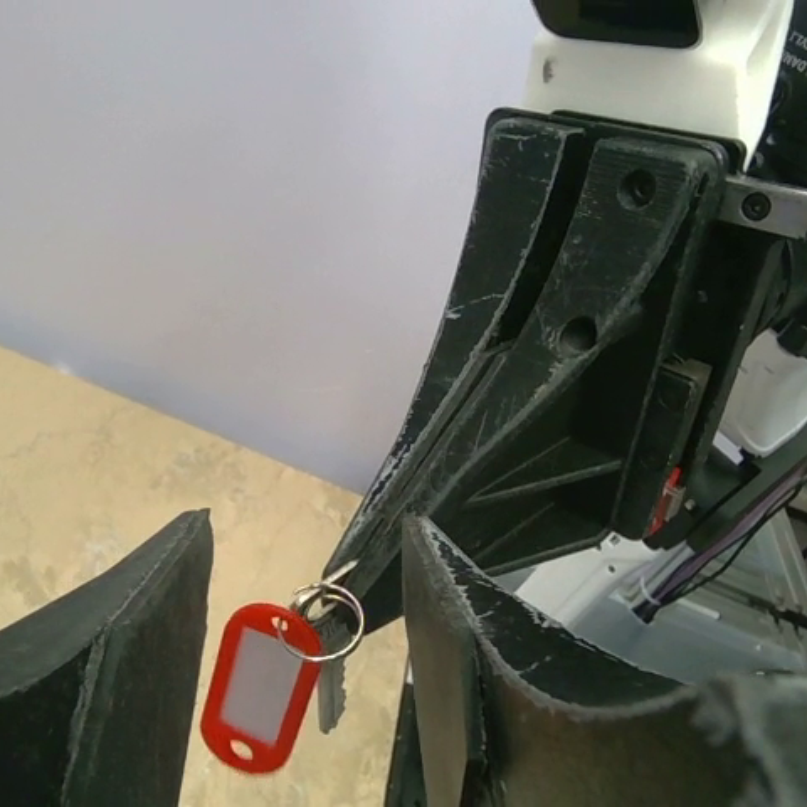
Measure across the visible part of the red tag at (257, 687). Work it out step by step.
True span ≈ 2.1 cm
Edge pixels: (212, 676), (308, 700)
Span in pixels = √((308 − 212)² + (700 − 676)²) = 99 px
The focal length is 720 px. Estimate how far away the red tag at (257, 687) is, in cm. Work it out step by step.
Depth = focal length × true span ÷ span in pixels = 720 × 2.1 ÷ 99 = 15.3 cm
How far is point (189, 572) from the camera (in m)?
0.118
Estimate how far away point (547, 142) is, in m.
0.164
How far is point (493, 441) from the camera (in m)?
0.158
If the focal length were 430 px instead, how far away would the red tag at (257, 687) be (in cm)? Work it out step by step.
Depth = focal length × true span ÷ span in pixels = 430 × 2.1 ÷ 99 = 9.1 cm
